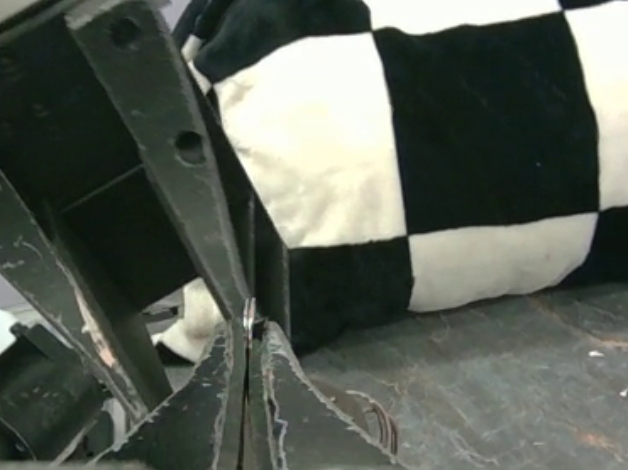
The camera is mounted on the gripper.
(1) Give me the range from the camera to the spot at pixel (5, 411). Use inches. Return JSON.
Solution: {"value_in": 16.2}
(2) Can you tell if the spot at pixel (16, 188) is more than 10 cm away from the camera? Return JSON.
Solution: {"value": true}
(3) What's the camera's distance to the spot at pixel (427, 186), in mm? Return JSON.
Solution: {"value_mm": 558}
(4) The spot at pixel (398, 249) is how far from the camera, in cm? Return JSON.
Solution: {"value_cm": 56.8}
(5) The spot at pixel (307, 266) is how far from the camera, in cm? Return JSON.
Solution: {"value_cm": 57.7}
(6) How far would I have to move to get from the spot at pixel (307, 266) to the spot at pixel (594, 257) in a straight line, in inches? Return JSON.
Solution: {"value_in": 9.4}
